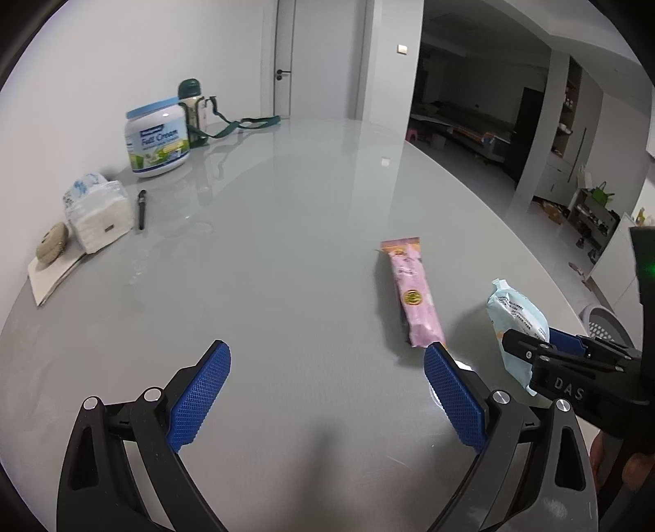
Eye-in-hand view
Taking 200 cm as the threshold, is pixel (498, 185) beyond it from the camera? yes
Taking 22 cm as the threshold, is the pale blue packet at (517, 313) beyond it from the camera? no
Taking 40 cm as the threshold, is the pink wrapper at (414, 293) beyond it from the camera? no
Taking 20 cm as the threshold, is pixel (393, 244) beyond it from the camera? yes
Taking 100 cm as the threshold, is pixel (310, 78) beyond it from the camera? yes
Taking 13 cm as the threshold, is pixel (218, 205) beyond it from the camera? yes
